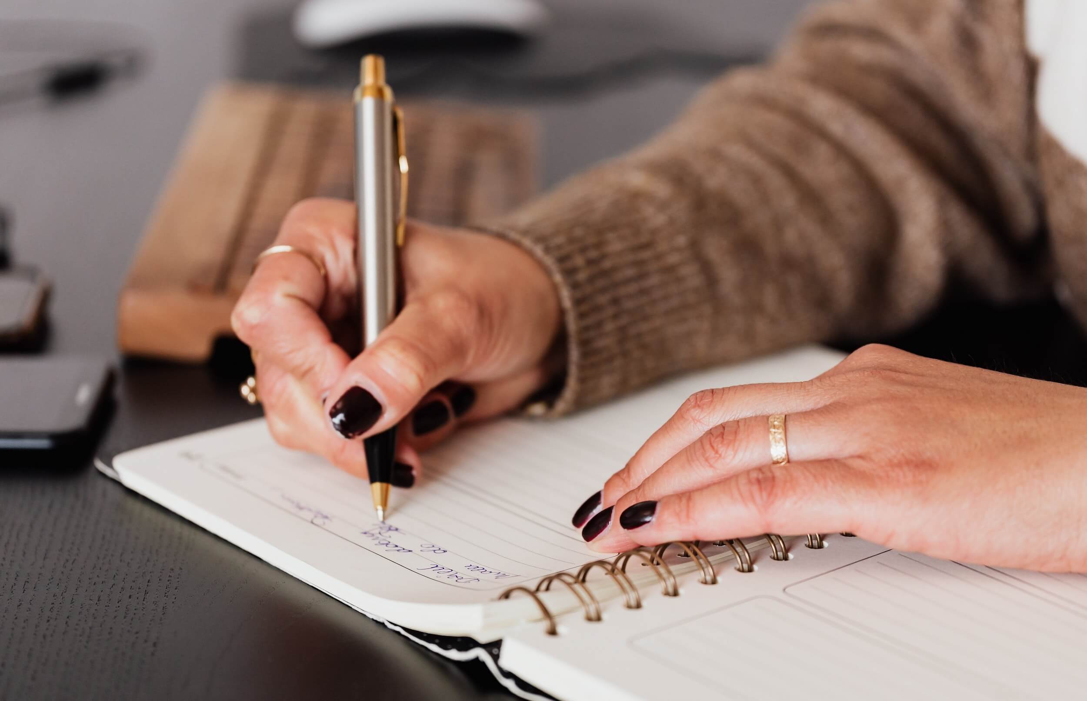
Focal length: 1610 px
measured depth of the metal spiral binding coil at (x=659, y=572) (cm): 40.6
the silver ballpoint pen at (x=377, y=234) longest dimension (cm): 13.6
